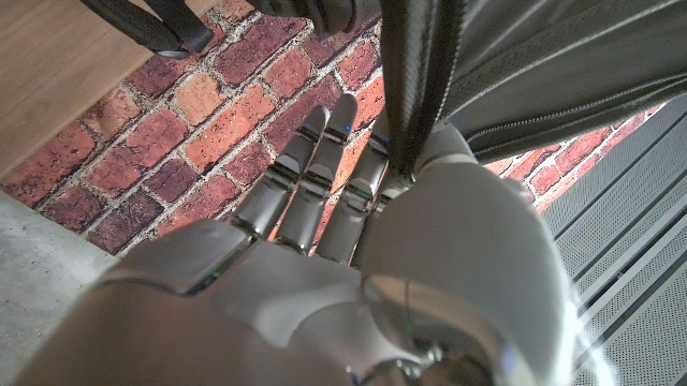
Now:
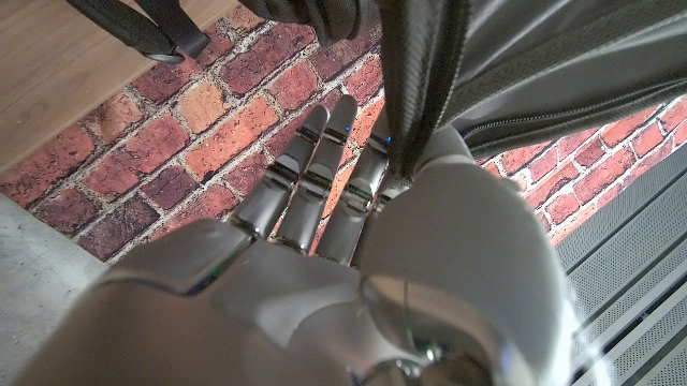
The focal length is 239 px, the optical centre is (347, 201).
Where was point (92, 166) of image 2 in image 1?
[95, 163]
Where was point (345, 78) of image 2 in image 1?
[337, 64]
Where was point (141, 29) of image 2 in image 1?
[151, 27]
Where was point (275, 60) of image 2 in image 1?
[268, 48]
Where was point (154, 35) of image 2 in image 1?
[163, 33]
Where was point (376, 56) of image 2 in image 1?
[367, 40]
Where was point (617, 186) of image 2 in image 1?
[595, 156]
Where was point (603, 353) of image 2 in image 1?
[586, 308]
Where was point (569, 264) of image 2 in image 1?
[554, 232]
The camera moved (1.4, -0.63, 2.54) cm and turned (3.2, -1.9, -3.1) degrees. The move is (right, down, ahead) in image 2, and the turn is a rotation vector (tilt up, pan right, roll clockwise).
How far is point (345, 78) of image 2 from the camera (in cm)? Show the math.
Match in image 1: (337, 64)
Lens distortion: small, but non-square pixels can throw off triangulation
Depth by eye ≈ 47.4 cm
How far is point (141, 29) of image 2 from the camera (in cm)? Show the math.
Match in image 1: (151, 27)
Lens distortion: small, but non-square pixels can throw off triangulation
Depth by eye ≈ 20.3 cm
